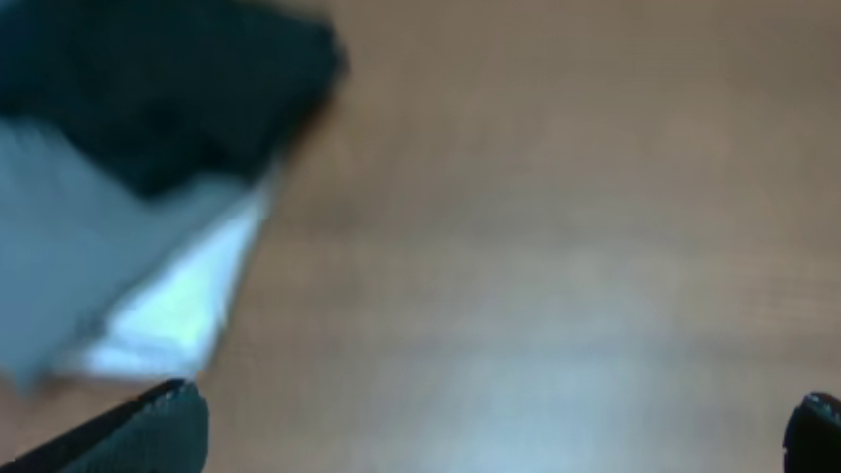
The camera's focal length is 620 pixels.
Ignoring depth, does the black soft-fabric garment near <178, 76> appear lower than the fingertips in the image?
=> No
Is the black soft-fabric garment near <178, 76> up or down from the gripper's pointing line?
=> Down
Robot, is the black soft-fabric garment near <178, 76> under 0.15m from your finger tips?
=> No
